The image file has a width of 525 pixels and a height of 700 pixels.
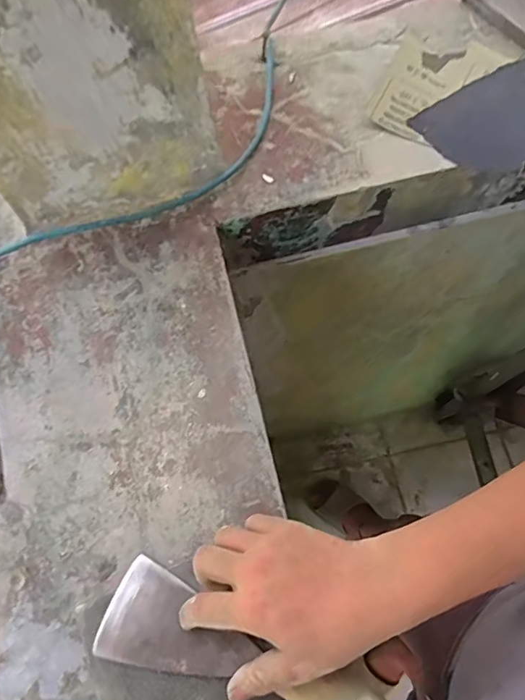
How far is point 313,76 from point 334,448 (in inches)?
34.32

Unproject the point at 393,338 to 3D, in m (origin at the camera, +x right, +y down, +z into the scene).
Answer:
(0.237, -0.017, 0.887)

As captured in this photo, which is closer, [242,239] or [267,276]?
[242,239]

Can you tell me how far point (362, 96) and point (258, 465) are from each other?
390mm

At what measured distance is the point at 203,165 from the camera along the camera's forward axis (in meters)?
0.471

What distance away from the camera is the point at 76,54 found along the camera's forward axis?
37.2cm

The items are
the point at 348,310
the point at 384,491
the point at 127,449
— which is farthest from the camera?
the point at 384,491

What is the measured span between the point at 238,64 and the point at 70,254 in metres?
0.284

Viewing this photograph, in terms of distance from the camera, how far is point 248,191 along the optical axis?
489mm

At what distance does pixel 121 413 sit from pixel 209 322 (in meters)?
0.107

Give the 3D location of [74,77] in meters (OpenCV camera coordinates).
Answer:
(-0.134, -0.192, 0.384)

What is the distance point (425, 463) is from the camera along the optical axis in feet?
4.043

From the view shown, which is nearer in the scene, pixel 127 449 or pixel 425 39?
pixel 127 449

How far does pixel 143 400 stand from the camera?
410mm

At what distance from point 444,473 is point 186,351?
101.3 centimetres

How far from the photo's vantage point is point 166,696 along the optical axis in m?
0.311

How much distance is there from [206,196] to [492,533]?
38.2cm

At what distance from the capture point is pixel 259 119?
20.73 inches

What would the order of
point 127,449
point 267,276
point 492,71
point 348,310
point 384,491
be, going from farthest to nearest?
point 384,491
point 348,310
point 267,276
point 492,71
point 127,449

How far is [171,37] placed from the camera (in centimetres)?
37.5

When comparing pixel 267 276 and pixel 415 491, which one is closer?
pixel 267 276

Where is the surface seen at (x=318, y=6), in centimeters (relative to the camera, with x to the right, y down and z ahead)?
(23.2, -136.9, 216.3)

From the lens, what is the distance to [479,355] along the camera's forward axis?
43.21 inches
